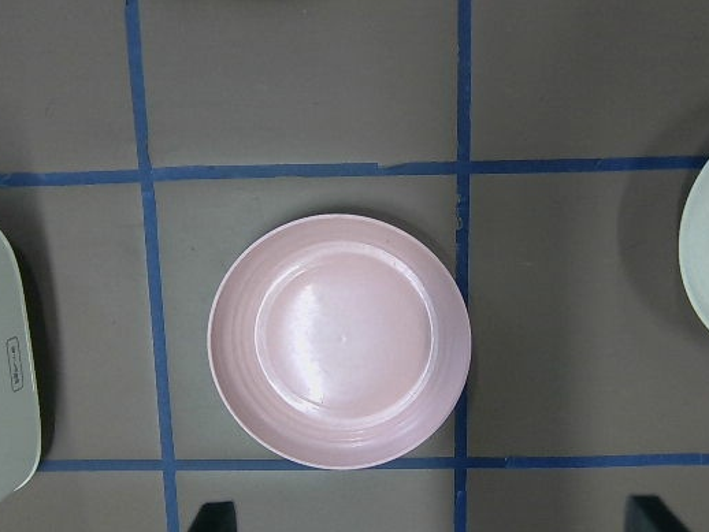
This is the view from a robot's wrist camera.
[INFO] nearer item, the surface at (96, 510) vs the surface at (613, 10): The surface at (613, 10).
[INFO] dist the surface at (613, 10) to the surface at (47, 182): 17.5 inches.
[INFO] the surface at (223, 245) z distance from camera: 19.8 inches.
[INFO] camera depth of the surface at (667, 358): 19.5 inches.
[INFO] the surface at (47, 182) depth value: 19.8 inches.
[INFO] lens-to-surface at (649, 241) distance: 19.0 inches.
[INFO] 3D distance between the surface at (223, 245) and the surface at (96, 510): 10.2 inches.
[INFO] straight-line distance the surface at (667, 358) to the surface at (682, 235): 4.2 inches.
